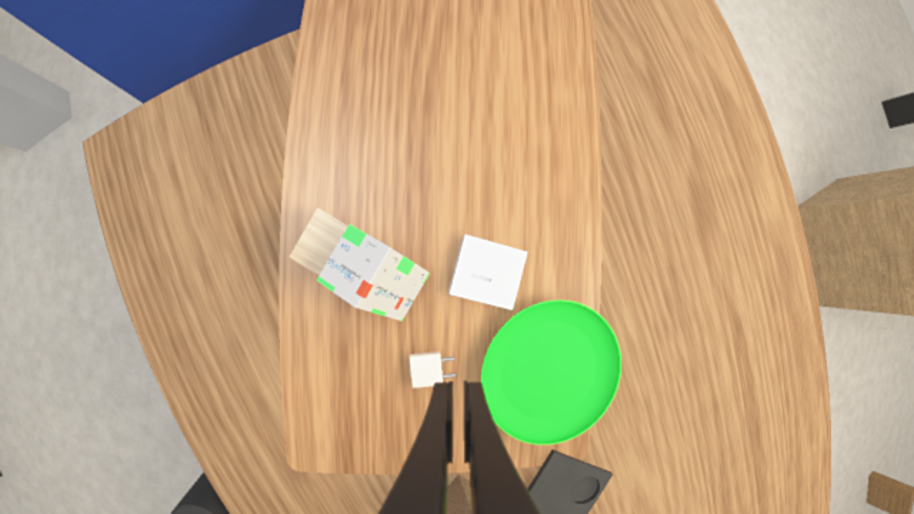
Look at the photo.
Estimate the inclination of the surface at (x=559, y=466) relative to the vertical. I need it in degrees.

90 degrees

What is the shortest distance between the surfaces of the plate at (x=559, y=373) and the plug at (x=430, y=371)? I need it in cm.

2.7 cm

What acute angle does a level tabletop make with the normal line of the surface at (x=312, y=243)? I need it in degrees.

90 degrees

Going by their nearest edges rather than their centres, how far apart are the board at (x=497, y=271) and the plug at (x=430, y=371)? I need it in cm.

6.5 cm

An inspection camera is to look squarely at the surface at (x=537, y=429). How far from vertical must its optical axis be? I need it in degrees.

22 degrees

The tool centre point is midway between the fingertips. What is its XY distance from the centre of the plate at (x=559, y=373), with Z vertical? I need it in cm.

18.1 cm

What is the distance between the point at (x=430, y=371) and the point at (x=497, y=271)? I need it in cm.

13.0 cm

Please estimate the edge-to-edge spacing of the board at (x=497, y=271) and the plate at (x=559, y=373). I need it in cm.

0.6 cm

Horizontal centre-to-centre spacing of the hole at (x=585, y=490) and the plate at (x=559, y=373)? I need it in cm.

17.7 cm

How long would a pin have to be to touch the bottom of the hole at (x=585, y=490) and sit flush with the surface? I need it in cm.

0.8 cm

